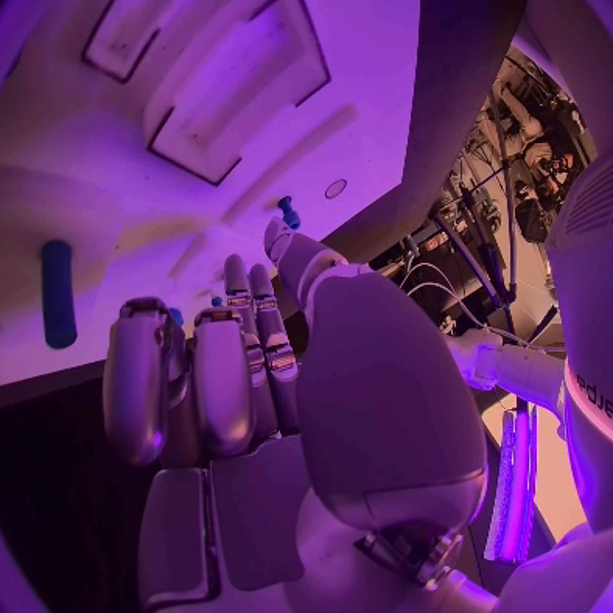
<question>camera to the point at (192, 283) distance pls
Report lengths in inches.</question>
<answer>Approximately 7.3in</answer>
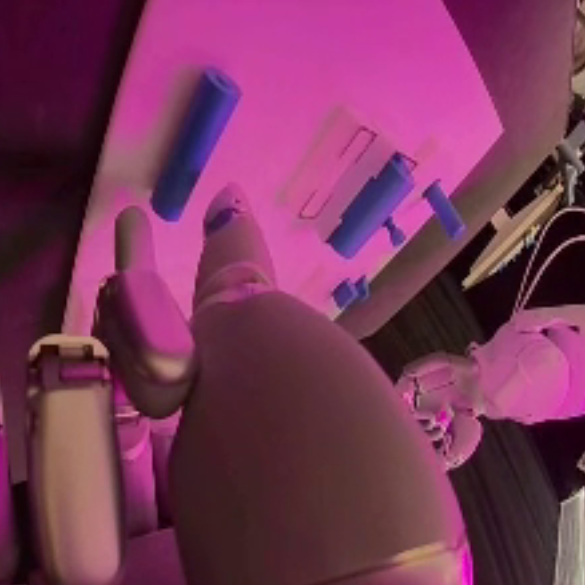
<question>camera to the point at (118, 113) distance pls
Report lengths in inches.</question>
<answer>Approximately 4.0in</answer>
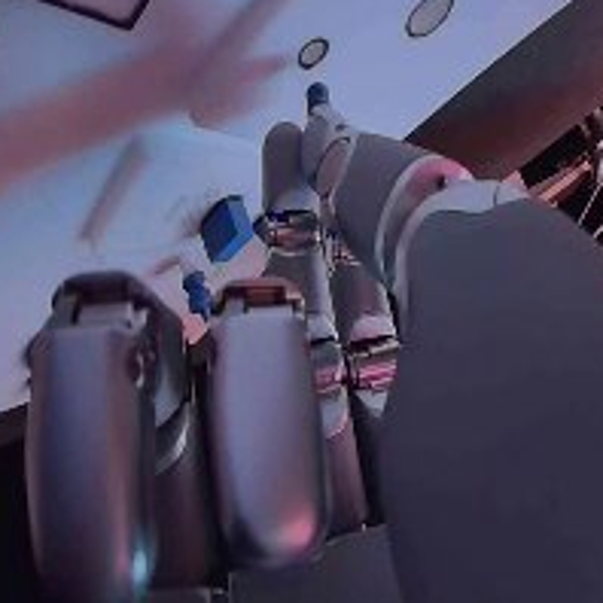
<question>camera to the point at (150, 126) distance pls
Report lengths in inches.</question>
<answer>Approximately 5.3in</answer>
